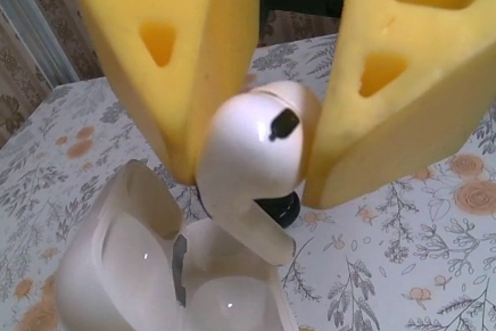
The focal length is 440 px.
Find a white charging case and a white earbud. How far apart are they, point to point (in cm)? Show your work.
White charging case: pixel (138, 301), depth ~ 6.5 cm
White earbud: pixel (256, 148), depth ~ 5.2 cm
Gap in the image plane ~ 2.7 cm
Depth gap = 6.5 - 5.2 = 1.3 cm
Straight-line distance = sqrt(gap in the image plane**2 + depth gap**2) = sqrt(2.7**2 + 1.3**2) = 3.0 cm
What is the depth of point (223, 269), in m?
0.09
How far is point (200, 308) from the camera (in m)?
0.08
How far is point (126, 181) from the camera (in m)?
0.09
